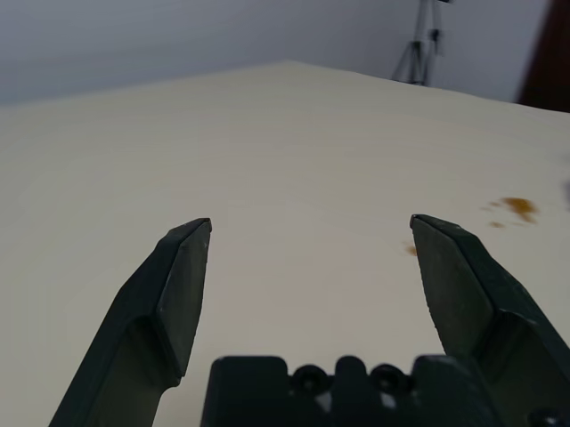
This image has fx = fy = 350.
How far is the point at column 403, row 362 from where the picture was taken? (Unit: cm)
21.2 cm
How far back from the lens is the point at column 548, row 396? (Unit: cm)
6.4 cm
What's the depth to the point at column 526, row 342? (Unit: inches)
2.7 in
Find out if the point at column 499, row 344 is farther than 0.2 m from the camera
nope
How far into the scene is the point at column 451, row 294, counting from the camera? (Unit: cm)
9.3 cm
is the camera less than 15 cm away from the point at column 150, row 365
yep
